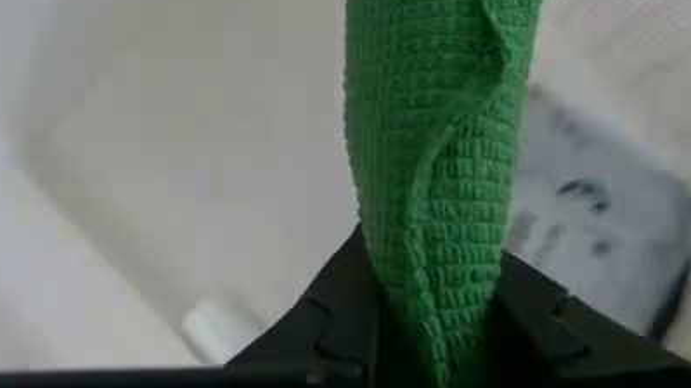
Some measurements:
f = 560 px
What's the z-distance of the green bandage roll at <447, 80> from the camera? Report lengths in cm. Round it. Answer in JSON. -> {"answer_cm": 8}
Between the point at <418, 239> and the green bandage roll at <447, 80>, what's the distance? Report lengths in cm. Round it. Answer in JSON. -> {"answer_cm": 2}
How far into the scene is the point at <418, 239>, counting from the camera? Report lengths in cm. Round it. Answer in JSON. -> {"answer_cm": 8}
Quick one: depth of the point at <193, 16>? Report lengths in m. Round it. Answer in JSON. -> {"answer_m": 0.32}
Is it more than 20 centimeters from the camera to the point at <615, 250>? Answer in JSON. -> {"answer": true}
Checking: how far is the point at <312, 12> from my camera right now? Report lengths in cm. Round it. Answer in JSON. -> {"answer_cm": 32}
